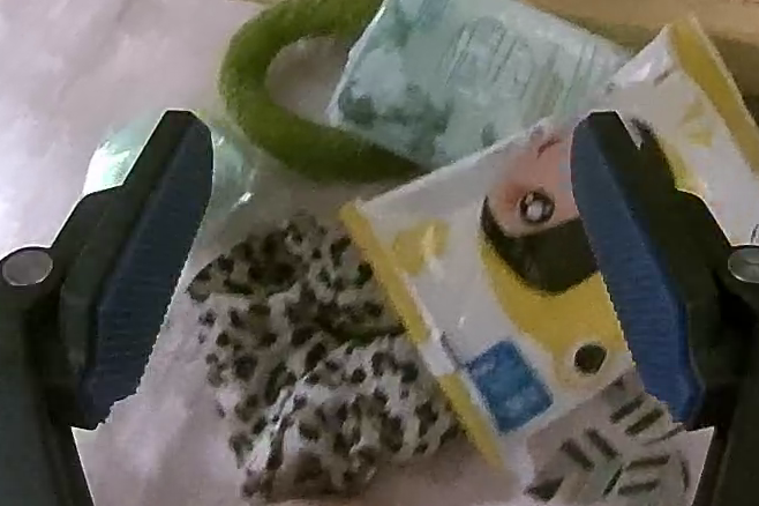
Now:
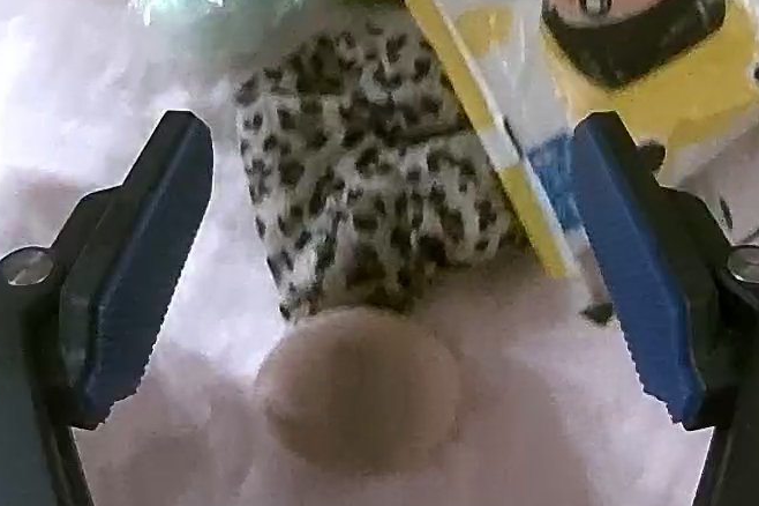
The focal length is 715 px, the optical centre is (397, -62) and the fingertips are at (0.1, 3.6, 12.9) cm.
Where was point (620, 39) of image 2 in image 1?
[561, 244]
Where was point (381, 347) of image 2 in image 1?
out of view
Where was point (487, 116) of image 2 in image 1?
[424, 331]
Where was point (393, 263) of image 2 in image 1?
[337, 467]
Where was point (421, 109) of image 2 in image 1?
[365, 312]
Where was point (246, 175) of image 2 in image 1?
[204, 361]
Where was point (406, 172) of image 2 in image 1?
[351, 373]
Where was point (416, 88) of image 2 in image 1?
[359, 293]
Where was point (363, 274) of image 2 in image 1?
[310, 473]
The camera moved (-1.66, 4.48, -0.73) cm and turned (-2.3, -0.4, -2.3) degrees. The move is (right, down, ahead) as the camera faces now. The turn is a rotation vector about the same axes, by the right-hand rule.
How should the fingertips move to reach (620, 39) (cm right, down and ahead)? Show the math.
In image 1: (561, 244)
Lens distortion: too large to triangulate
Depth by eye: about 17.1 cm
Right of the camera: about 5.5 cm
Down from the camera: about 2.5 cm
Offset = (right, down, depth) - fingertips = (5.5, 2.5, 17.1) - (0.1, 3.6, 12.9) = (5.4, -1.1, 4.2) cm
Is that point where the fingertips would close? no
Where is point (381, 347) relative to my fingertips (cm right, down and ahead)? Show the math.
In image 1: out of view, so can't triangulate
Depth by eye: about 12.3 cm
Right of the camera: about -0.3 cm
Down from the camera: about 8.0 cm
Offset = (right, down, depth) - fingertips = (-0.3, 8.0, 12.3) - (0.1, 3.6, 12.9) = (-0.4, 4.4, -0.6) cm
Is that point where the fingertips would close? no
